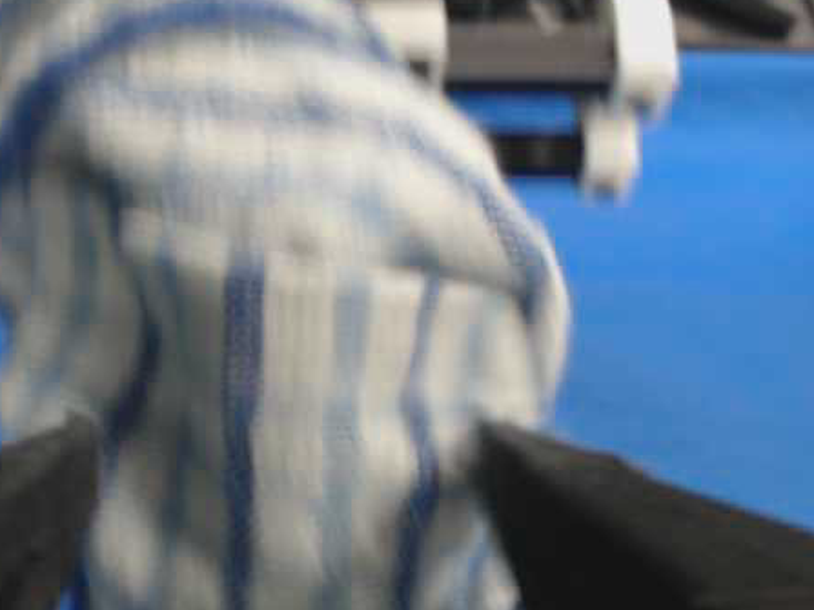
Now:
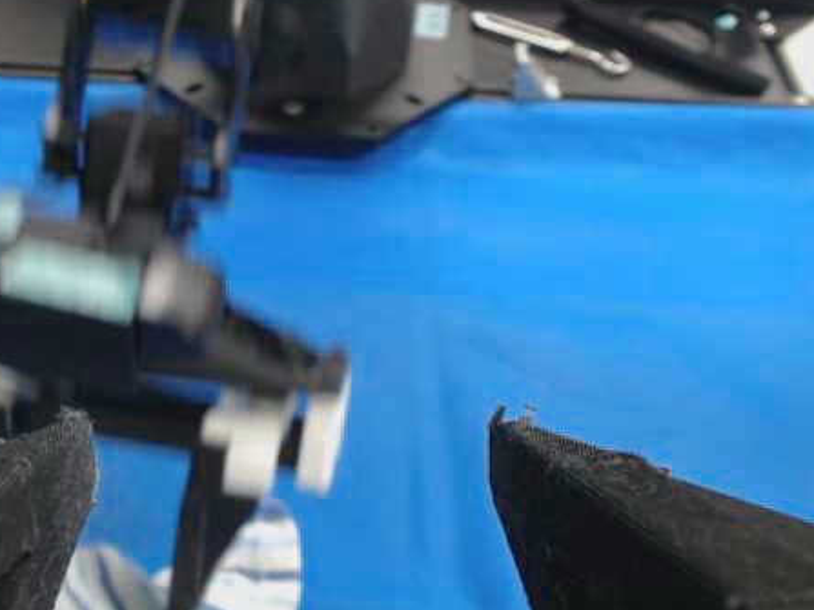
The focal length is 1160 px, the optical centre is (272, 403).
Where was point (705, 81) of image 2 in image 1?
[731, 20]
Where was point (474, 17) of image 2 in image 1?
out of view
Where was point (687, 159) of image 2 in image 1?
[708, 115]
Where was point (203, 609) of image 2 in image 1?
out of view
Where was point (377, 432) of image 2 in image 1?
hidden
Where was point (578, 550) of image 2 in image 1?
on the gripper
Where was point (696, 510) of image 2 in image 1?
on the gripper
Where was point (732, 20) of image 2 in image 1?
out of view
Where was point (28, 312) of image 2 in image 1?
moved
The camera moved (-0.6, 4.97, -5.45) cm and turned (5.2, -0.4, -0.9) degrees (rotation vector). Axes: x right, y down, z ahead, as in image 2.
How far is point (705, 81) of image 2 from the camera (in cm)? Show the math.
Match in image 1: (731, 20)
Lens distortion: small
With the camera's turn undone = (731, 20) rotated by (-5.2, 0.4, 0.9) degrees = (734, 140)
Shift in y = 140 - 81 = 59 px
Pixels from centre = 140 - 403 = -263 px
Depth = (focal length × move down - pixels from centre × move ahead) / shift = (1160 × 4.97 - (-263) × (-5.45)) / 59 = (5765.2 - 1433.35) / 59 = 4331.85 / 59 = 73.4 cm
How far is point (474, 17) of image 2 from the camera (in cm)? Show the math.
Match in image 1: out of view, so can't triangulate
Depth ≈ 78.2 cm
